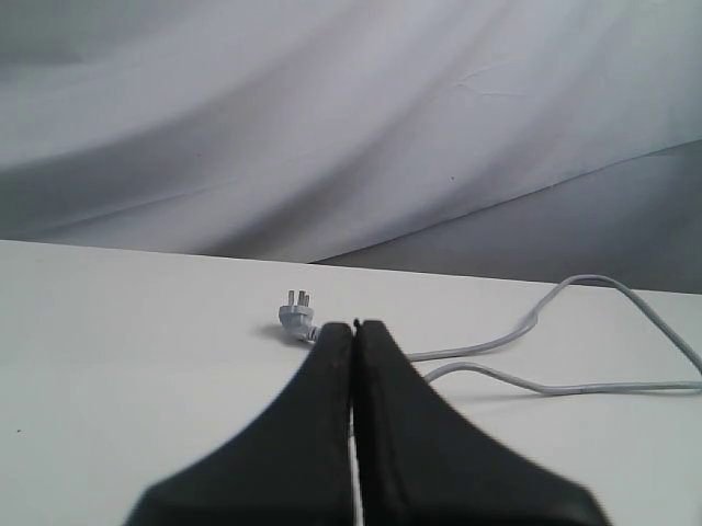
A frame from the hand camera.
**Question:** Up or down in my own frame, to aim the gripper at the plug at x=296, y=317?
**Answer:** It's down.

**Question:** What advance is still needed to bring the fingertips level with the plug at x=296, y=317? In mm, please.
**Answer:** I'd say 368 mm.

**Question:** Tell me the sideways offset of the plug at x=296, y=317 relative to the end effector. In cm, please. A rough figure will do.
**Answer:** About 5 cm to the left.

